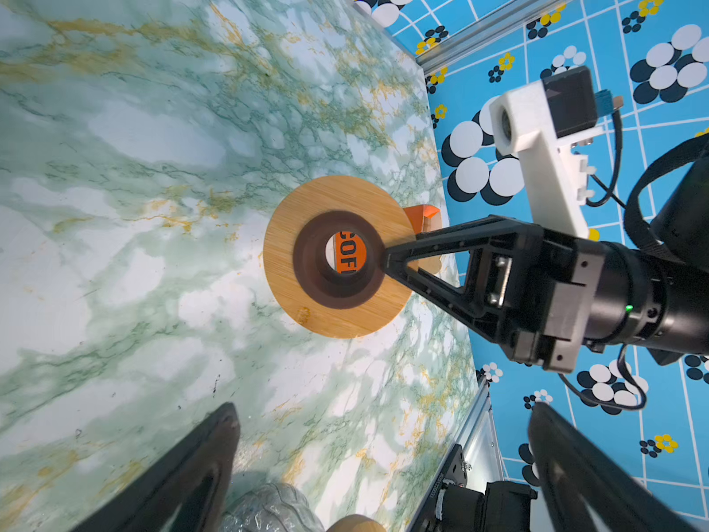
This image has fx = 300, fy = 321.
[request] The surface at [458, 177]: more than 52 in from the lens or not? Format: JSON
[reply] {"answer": false}
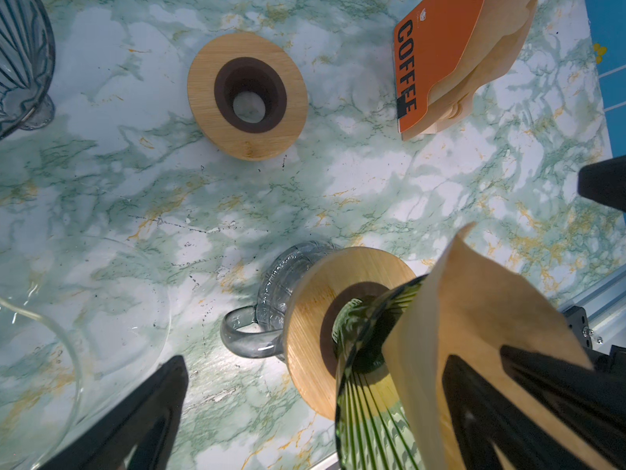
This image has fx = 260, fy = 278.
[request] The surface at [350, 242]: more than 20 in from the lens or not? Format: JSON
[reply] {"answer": false}
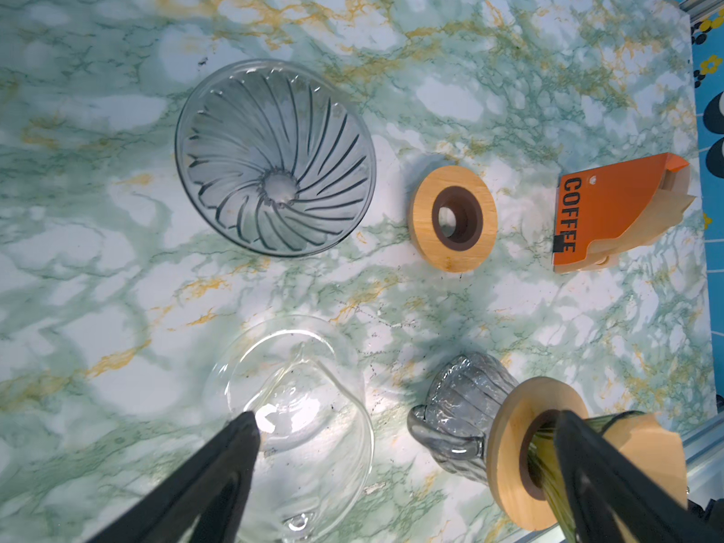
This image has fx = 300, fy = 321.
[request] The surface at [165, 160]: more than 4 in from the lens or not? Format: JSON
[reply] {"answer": true}
